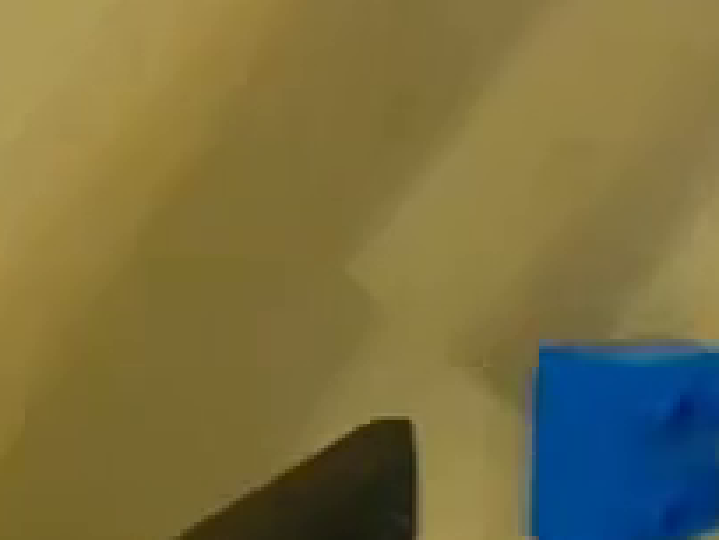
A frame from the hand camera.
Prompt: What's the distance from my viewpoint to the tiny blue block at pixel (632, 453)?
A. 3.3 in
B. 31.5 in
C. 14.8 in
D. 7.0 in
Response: D.

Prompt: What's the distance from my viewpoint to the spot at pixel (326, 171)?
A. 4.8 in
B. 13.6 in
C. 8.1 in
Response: C.

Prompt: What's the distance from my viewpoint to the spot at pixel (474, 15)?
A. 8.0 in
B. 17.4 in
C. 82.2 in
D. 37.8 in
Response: A.

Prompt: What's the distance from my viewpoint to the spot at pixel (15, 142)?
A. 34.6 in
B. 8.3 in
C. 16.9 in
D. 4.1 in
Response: B.

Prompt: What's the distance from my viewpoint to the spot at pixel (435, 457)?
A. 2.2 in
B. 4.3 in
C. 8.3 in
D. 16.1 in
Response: C.

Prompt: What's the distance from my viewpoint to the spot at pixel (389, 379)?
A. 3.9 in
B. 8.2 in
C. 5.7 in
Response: B.

